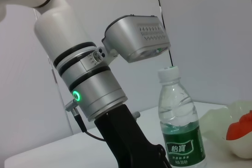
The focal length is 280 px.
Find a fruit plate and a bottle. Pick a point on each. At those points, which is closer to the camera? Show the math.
Fruit plate: pixel (217, 122), depth ≈ 56.1 cm
Bottle: pixel (180, 136), depth ≈ 41.6 cm
Comparison: 41.6 < 56.1
Answer: bottle
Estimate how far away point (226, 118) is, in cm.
57.2
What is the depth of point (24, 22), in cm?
78.7
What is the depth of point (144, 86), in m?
0.978
